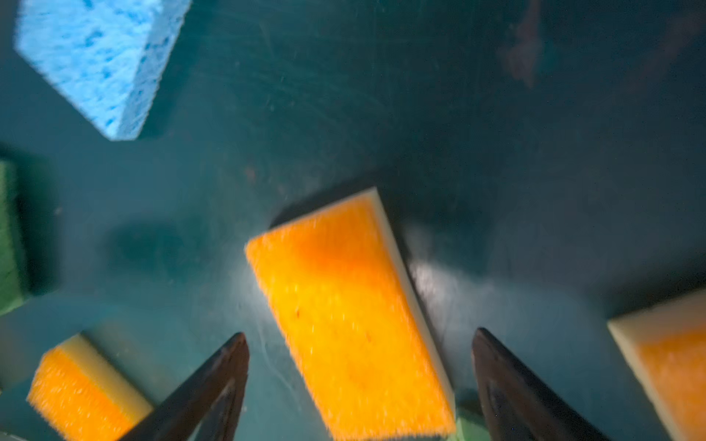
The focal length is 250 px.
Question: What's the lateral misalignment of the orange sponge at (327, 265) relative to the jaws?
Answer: Left 1.1 cm

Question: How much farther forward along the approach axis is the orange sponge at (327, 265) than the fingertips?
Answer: 2.7 cm

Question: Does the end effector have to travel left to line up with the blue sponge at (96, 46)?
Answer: Yes

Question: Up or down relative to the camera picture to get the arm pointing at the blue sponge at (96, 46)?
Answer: Up

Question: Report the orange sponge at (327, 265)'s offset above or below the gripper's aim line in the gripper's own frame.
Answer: Up 1.2 cm

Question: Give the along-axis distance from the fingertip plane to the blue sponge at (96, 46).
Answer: 8.5 cm

